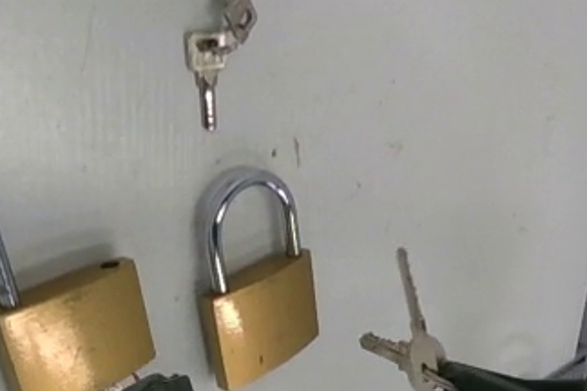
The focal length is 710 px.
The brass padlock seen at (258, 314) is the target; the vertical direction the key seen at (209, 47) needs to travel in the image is down.
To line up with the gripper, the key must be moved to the right in this image.
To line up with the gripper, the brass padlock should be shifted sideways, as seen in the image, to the right.
